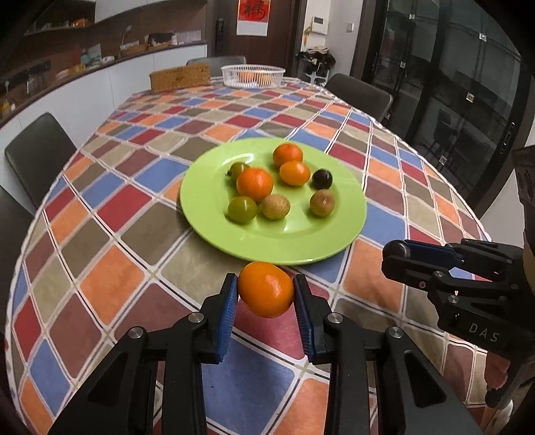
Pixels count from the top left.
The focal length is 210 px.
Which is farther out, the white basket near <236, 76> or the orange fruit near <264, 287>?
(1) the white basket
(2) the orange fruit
1

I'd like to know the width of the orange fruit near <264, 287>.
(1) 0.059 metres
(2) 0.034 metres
2

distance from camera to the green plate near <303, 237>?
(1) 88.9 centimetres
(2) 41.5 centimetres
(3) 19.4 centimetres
3

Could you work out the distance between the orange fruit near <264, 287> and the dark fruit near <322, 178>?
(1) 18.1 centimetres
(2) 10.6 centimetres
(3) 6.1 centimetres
1

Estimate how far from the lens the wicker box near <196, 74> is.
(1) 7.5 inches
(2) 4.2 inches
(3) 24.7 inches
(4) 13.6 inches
3

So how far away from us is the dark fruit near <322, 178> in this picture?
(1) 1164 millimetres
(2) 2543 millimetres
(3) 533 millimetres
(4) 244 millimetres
4

